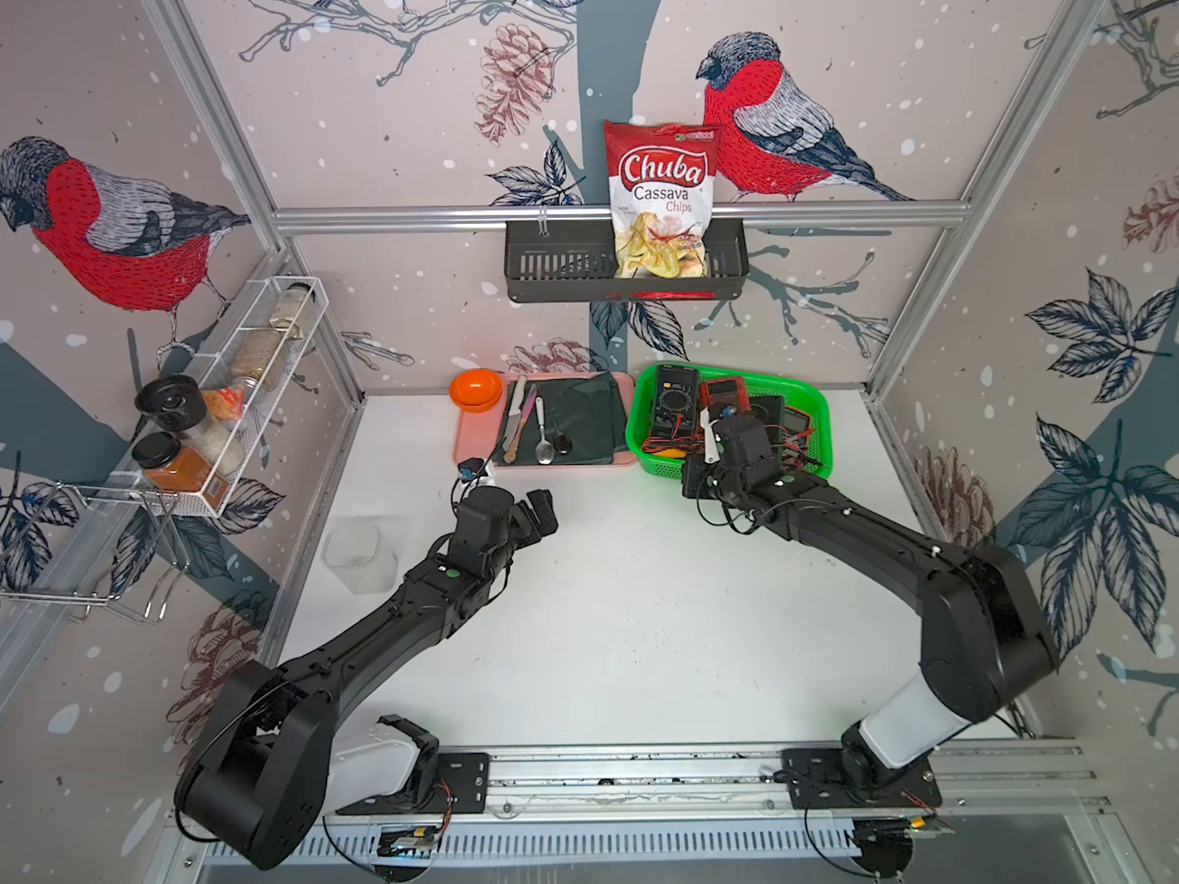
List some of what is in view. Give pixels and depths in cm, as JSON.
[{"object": "amber spice jar", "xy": [166, 465], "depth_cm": 60.4}, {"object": "white wire spice rack", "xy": [193, 452], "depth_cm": 63.5}, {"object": "gold-handled knife", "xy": [511, 454], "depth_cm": 110.6}, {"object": "black-lid spice jar", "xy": [175, 403], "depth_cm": 62.7}, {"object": "clear plastic cup", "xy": [357, 551], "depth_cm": 90.5}, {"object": "chuba cassava chips bag", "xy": [659, 178], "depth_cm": 82.9}]
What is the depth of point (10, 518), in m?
0.550
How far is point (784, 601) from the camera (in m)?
0.919
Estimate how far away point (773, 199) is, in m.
0.969
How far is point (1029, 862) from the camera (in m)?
0.700
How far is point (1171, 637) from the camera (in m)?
0.652
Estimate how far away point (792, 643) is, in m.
0.877
